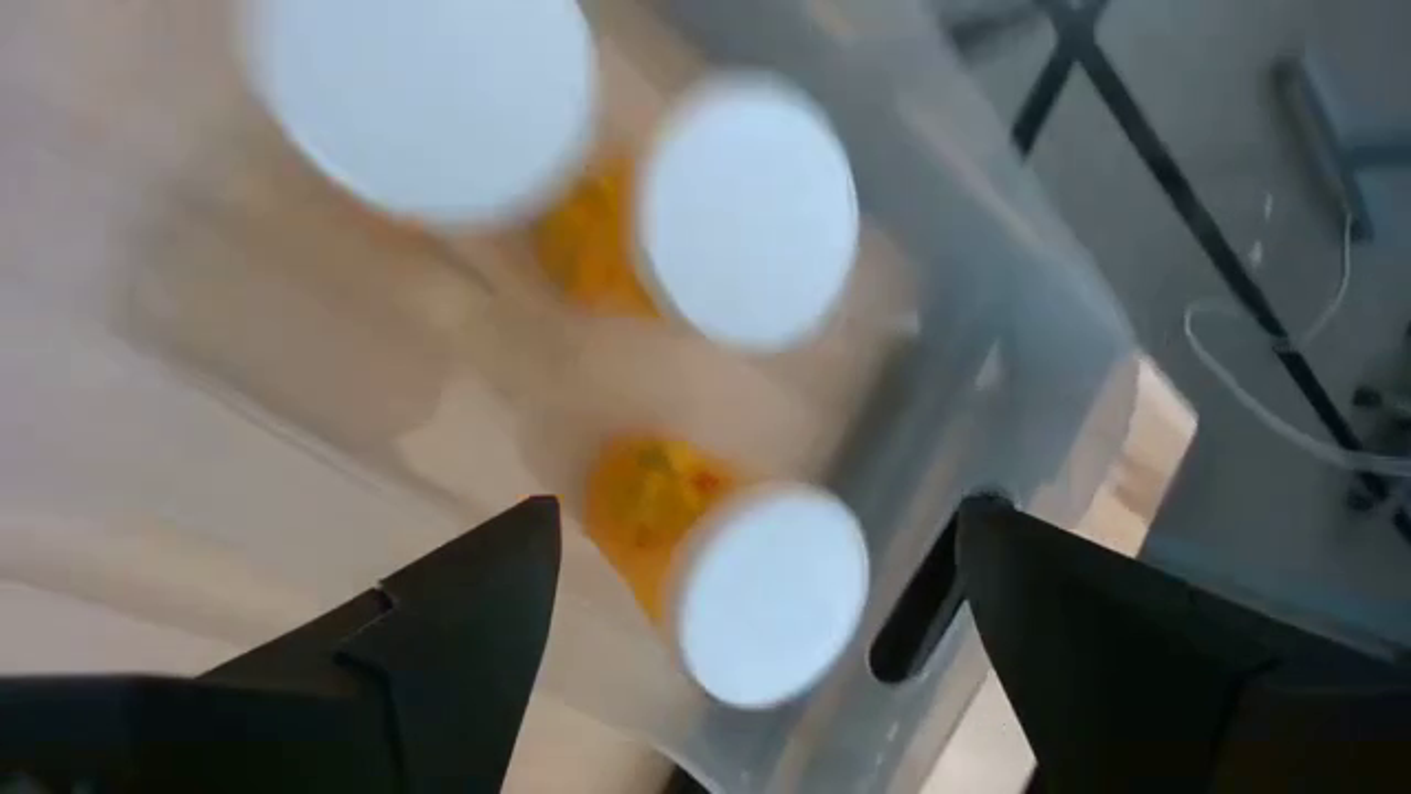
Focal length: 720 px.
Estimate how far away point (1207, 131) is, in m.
1.532
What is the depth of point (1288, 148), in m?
1.676
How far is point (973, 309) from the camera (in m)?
0.252
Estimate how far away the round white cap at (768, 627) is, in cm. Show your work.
Real size ~ 4.6 cm
Edges: (768, 486), (768, 706)
Size in the image = 706 - 486 = 220 px
Depth = focal length * real size / size in the image = 720 * 4.6 / 220 = 15.1 cm
